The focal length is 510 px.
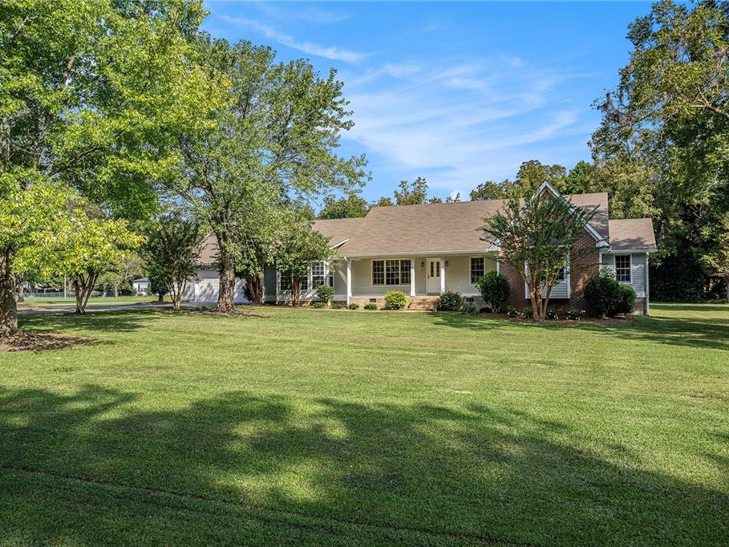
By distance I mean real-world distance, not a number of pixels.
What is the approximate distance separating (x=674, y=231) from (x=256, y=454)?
4009cm

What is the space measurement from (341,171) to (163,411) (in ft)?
59.0

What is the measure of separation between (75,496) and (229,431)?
1.71 m

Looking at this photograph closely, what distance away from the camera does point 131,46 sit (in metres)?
12.3

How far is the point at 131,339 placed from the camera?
1266 cm

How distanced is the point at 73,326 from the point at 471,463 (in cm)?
1416

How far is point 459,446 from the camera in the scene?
16.2 feet

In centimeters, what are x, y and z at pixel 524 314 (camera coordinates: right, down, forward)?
(657, 165, 2089)

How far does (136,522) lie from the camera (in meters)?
3.37

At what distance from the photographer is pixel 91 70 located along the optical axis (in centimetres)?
1289

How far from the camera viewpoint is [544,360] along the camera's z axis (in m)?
10.5

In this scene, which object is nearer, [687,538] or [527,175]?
[687,538]

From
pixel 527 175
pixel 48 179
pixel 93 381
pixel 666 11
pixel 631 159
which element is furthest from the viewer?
pixel 527 175

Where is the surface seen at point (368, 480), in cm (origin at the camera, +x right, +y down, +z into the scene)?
(3, 166, 409)

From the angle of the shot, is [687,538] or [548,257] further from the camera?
[548,257]

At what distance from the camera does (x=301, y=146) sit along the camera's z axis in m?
21.5

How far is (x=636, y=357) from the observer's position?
1095 cm

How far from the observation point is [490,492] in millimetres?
3908

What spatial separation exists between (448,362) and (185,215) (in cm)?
1487

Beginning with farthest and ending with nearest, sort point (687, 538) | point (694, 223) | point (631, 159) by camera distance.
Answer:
point (694, 223), point (631, 159), point (687, 538)

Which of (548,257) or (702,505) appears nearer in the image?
(702,505)

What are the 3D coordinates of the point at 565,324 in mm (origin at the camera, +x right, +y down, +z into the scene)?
(7382, 1864, 18727)

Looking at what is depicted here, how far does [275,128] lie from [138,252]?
905 cm
